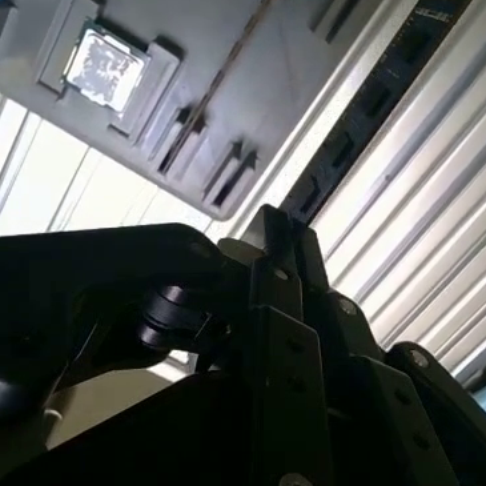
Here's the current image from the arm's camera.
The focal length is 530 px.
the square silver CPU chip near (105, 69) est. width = 36 mm
